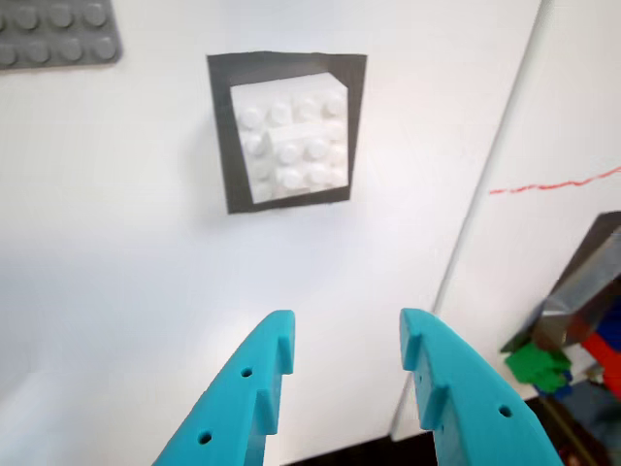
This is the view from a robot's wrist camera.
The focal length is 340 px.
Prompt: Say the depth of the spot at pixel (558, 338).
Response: I'd estimate 22.0 centimetres.

